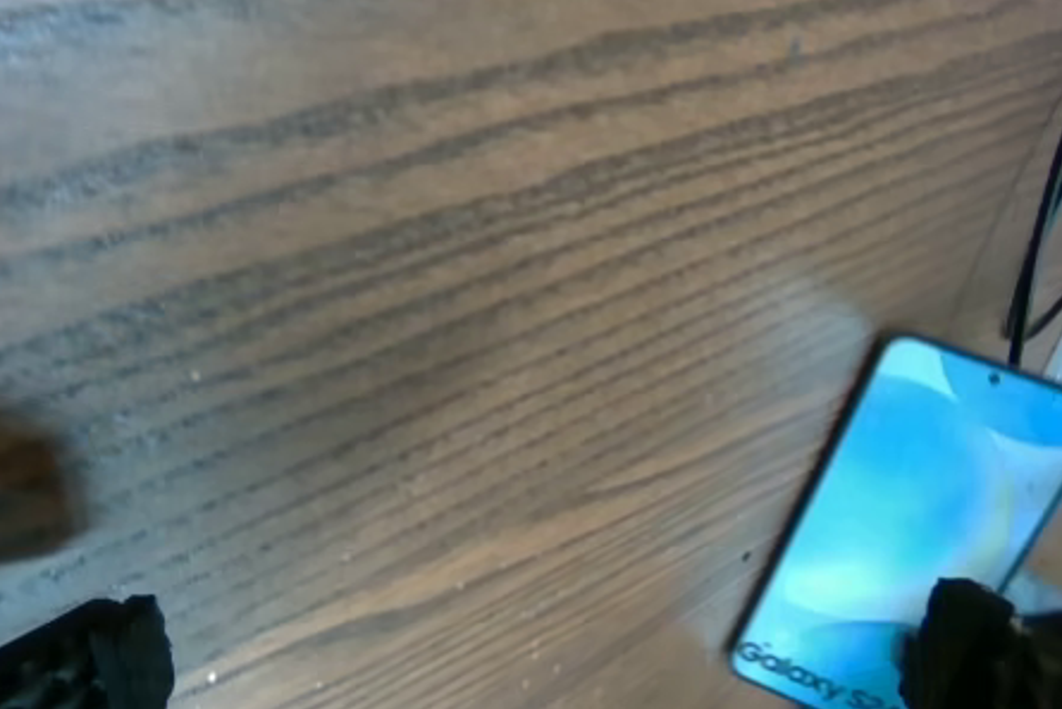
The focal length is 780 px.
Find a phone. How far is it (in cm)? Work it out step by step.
Pixel: (967, 438)
Edges: (813, 485), (1005, 581)
Apparent span = √((1005 − 813)² + (581 − 485)²) = 215 px
True span ≈ 7.7 cm
Depth = focal length × true span ÷ apparent span = 780 × 7.7 ÷ 215 = 27.9 cm
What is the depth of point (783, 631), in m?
0.315
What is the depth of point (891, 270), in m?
0.254
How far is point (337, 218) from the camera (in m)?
0.106
